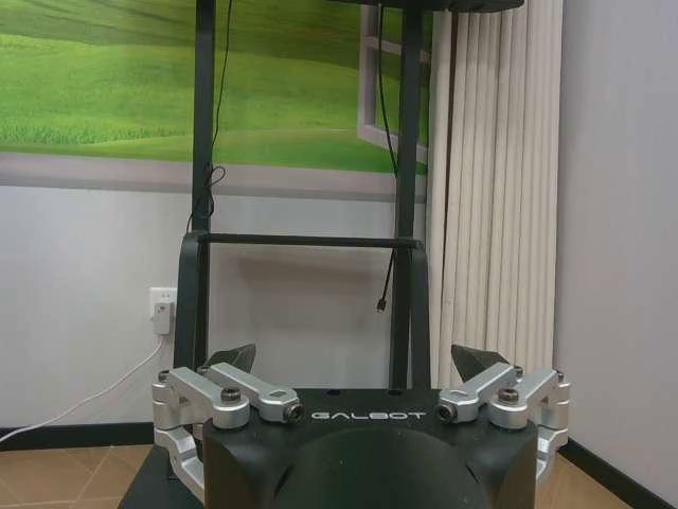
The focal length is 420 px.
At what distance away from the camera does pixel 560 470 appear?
1064 millimetres

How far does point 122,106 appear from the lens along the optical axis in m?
1.089

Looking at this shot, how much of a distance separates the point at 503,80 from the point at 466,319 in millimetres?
660

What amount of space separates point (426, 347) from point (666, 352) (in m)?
0.508

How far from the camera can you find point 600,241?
105.2 centimetres

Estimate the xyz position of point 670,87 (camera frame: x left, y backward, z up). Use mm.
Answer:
(-728, -887, 368)

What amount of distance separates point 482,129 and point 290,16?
0.616 meters

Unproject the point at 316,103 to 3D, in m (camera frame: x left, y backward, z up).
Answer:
(0.048, -1.175, 0.439)

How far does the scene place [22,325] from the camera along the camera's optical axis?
1.081 metres

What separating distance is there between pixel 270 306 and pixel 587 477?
0.946 metres

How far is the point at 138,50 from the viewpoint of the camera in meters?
1.087

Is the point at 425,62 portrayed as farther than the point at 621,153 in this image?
Yes

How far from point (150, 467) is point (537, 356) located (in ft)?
3.378

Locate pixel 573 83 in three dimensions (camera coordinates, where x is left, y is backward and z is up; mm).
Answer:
(-670, -1141, 486)

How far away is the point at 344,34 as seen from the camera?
117.6cm

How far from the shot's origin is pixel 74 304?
110.0cm

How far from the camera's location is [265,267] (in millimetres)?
1180

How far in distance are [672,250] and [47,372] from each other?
5.043 ft

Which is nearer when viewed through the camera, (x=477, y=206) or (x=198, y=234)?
(x=198, y=234)

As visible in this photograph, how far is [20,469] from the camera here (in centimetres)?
100.7

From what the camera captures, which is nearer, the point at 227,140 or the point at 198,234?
the point at 198,234
